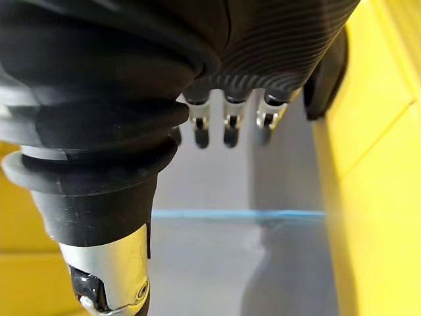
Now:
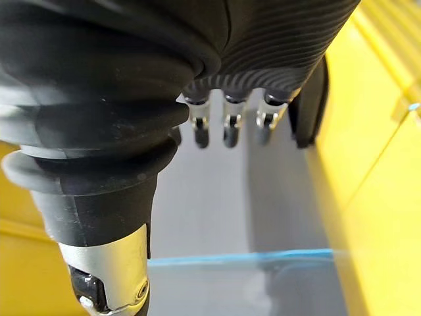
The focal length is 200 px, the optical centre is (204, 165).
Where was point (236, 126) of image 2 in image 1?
on the gripper
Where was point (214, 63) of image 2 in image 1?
on the gripper
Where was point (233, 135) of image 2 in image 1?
on the gripper
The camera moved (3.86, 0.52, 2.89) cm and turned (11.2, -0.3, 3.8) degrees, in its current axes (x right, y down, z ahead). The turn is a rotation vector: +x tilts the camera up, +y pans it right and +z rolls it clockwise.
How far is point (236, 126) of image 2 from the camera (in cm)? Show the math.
Same point in image 1: it moves with the camera, so can't triangulate
Depth by eye ≈ 17.7 cm
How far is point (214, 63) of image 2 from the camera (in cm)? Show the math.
Same point in image 1: it moves with the camera, so can't triangulate
Depth by eye ≈ 6.6 cm
